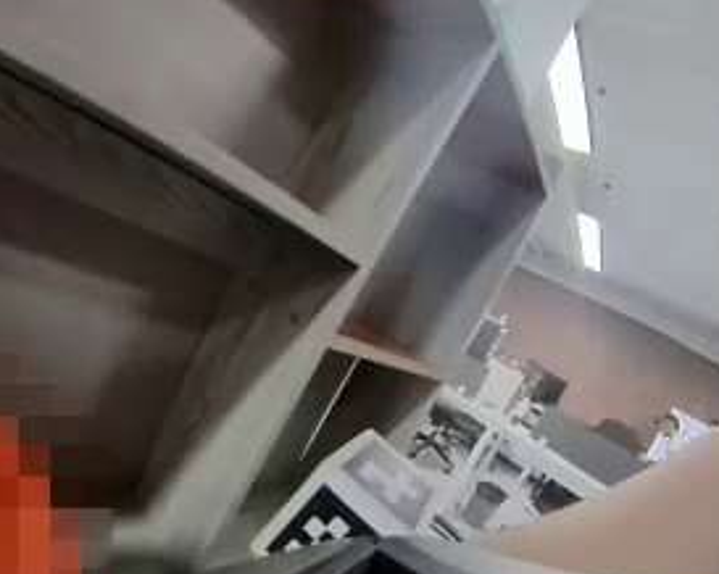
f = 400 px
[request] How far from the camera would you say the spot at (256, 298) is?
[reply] Approx. 32.3 centimetres
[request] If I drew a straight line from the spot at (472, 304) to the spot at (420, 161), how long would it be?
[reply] Approx. 25.1 centimetres
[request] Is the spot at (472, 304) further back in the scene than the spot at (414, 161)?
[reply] Yes
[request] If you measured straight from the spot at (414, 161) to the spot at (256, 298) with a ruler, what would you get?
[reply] Approx. 16.4 centimetres
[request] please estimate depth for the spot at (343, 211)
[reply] Approx. 30.3 centimetres
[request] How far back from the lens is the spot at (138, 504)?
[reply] Approx. 32.7 centimetres
